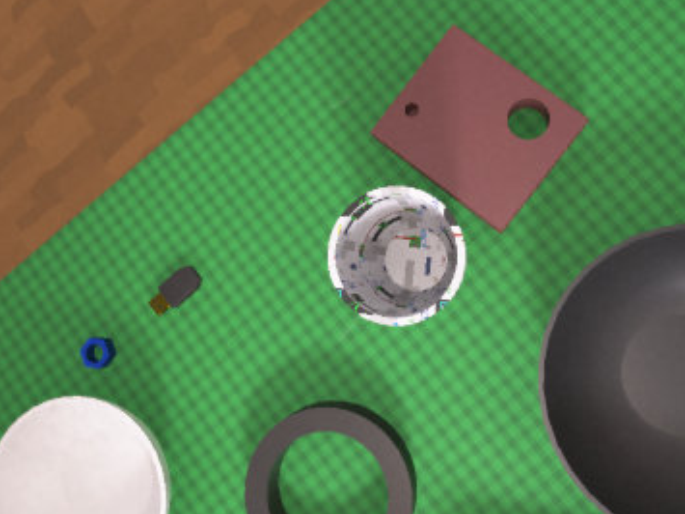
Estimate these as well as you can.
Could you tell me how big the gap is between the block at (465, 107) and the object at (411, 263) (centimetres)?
1.6
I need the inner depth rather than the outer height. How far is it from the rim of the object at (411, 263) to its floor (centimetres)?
9.0
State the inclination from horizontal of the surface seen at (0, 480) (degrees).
73
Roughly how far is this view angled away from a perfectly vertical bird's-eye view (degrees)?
13
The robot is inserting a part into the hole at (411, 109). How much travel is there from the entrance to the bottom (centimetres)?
1.7
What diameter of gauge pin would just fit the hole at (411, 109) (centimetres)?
0.9
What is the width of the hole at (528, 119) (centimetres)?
2.6
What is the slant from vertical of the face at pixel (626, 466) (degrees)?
50
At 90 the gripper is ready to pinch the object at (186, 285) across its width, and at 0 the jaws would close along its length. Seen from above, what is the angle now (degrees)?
39
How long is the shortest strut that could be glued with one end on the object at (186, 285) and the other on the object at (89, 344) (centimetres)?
3.8
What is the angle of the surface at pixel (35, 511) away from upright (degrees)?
41
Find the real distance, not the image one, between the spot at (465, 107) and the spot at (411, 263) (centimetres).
10.4
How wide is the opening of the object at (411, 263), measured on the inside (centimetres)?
6.4
